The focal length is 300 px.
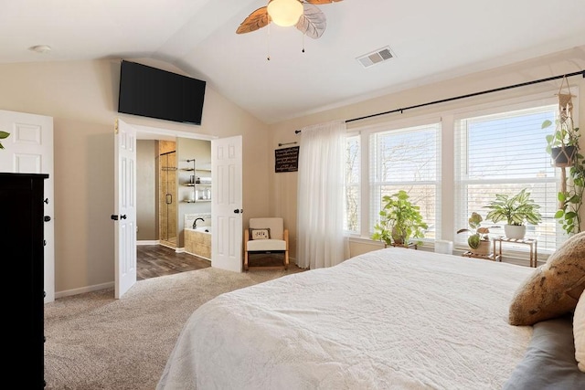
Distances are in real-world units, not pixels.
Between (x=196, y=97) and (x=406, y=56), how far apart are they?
9.52 feet

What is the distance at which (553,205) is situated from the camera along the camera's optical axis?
2.81 meters

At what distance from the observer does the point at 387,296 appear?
1.38 meters

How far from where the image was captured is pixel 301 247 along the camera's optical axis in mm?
4789

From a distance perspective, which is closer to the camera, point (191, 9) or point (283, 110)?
point (191, 9)

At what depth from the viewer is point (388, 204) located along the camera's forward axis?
3662mm

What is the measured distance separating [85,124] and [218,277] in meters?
2.52

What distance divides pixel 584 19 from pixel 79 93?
4955 mm

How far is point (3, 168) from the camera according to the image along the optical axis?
3010 mm

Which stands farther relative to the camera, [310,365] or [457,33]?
[457,33]

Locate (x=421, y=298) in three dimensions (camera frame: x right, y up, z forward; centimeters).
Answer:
(58, -46, 136)

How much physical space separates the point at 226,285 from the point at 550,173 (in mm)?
3638

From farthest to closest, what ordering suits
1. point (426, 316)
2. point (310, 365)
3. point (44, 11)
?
point (44, 11)
point (426, 316)
point (310, 365)

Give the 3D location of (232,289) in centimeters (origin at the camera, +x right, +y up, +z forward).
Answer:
(-72, -114, 368)

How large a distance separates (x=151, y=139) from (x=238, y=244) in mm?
3974

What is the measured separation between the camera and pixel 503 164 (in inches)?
122

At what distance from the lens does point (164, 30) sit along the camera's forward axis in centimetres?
324

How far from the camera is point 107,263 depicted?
381 centimetres

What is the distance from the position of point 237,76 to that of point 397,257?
336 cm

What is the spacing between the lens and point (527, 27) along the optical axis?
2.58 metres

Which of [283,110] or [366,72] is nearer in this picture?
[366,72]

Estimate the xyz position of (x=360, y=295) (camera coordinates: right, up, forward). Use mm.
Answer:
(314, -464, 1403)

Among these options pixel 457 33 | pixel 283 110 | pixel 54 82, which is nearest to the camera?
pixel 457 33
